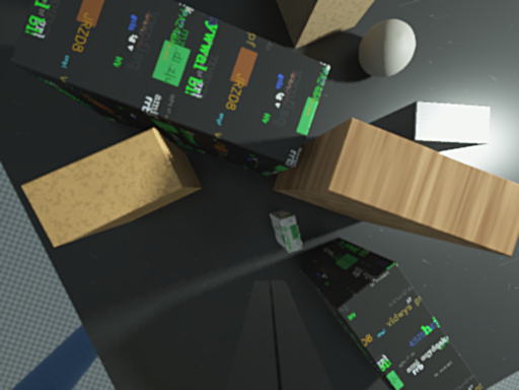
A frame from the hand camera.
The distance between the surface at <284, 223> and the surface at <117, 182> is 14.6 cm.
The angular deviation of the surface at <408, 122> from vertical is 0°.
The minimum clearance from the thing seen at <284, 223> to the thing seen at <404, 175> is 2.0 cm.
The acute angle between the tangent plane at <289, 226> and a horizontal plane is 1°.
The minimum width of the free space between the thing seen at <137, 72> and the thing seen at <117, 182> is 0.8 cm.
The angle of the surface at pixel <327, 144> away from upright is 0°.
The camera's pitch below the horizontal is 83°.
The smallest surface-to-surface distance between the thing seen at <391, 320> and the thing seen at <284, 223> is 3.8 cm.
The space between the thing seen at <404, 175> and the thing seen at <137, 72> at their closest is 1.1 cm.
